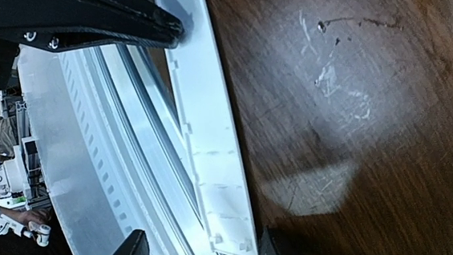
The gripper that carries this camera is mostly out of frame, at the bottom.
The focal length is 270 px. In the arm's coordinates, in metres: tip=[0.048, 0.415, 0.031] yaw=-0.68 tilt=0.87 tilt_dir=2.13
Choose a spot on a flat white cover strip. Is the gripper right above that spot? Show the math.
Flat white cover strip: pixel (200, 100)
Going straight down, the gripper lands at: (235, 225)
Error right in the image ≈ -0.017 m
Error up in the image ≈ 0.050 m
Image right, in the arm's axes = (cos(yaw), sin(yaw)) = (cos(-0.68), sin(-0.68)) = (0.778, -0.629)
Image up, in the arm's axes = (-sin(yaw), cos(yaw)) = (0.629, 0.778)
Move = error right * image right + error up * image up = -0.017 * (0.778, -0.629) + 0.050 * (0.629, 0.778) = (0.018, 0.050) m
Target = tip + move = (0.048, 0.415) + (0.018, 0.050) = (0.066, 0.465) m
Length of the move = sqrt(0.018^2 + 0.050^2) = 0.053 m
Lined up (within 0.02 m)? 0.053 >= 0.02, so no
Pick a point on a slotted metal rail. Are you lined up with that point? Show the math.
Slotted metal rail: pixel (92, 148)
Going straight down, the gripper lands at: (235, 225)
Error right in the image ≈ -0.149 m
Error up in the image ≈ -0.005 m (as if seen from straight overhead; perspective puts the point's pixel above the landing spot)
Image right, in the arm's axes = (cos(yaw), sin(yaw)) = (cos(-0.68), sin(-0.68)) = (0.778, -0.629)
Image up, in the arm's axes = (-sin(yaw), cos(yaw)) = (0.629, 0.778)
Move = error right * image right + error up * image up = -0.149 * (0.778, -0.629) + (-0.005) * (0.629, 0.778) = (-0.119, 0.090) m
Target = tip + move = (0.048, 0.415) + (-0.119, 0.090) = (-0.071, 0.505) m
Length of the move = sqrt((-0.119)^2 + 0.090^2) = 0.149 m
Lined up (within 0.02 m)? 0.149 >= 0.02, so no
